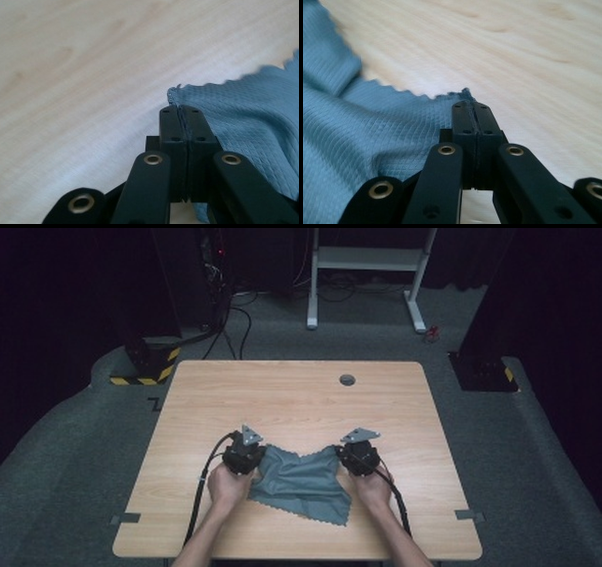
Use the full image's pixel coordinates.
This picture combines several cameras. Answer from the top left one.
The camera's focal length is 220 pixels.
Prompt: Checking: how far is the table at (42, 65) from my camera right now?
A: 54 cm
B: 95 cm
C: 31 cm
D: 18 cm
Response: D: 18 cm

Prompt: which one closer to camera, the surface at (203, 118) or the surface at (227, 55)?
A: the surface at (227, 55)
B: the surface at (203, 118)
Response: B: the surface at (203, 118)

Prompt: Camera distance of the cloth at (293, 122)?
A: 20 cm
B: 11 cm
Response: B: 11 cm

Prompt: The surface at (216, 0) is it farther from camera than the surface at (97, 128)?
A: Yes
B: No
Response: A: Yes

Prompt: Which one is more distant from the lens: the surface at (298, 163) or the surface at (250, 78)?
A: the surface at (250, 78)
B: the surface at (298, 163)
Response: A: the surface at (250, 78)

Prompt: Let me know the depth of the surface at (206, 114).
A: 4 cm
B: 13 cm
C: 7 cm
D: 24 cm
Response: B: 13 cm

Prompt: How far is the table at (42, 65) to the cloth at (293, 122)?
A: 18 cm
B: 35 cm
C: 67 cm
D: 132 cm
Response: A: 18 cm

